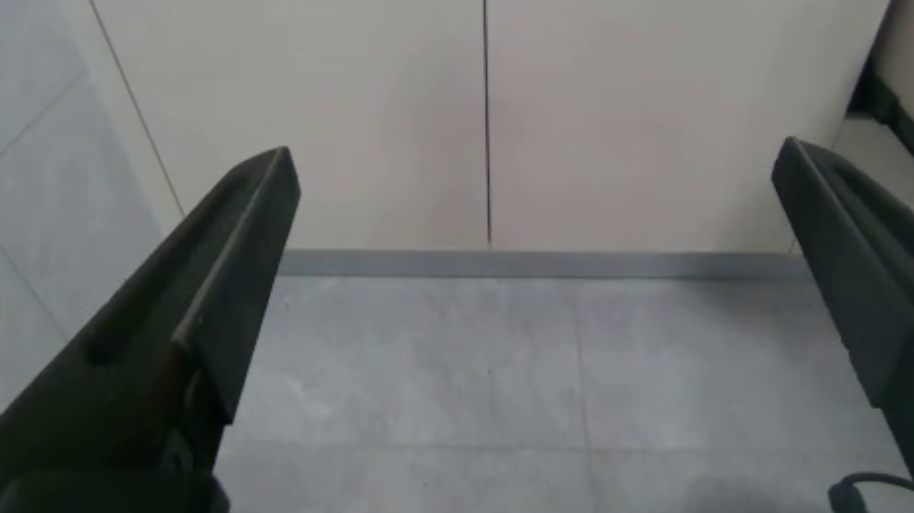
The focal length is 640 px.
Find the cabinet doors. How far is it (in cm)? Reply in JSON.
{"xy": [494, 28], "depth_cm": 65.8}
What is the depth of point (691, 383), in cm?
85.6
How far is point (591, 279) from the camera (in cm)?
99.1
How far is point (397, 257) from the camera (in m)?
0.97
